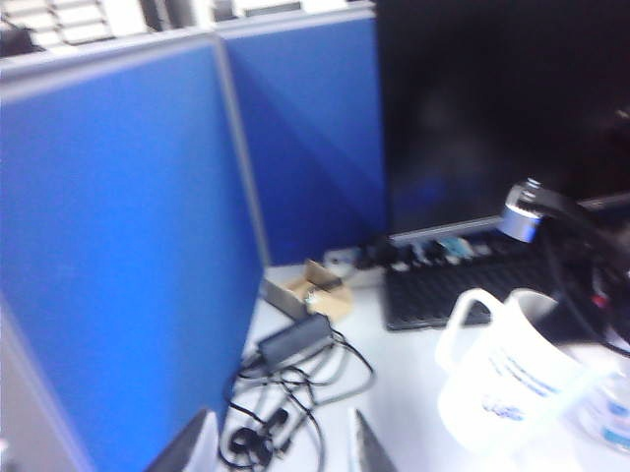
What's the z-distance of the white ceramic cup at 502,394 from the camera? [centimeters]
33.0 cm

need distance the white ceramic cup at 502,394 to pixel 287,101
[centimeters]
58.9 cm

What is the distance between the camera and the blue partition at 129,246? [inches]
15.1 in

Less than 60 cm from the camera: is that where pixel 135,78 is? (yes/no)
yes

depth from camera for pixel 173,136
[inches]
19.8 in

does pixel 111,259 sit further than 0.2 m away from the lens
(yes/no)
yes

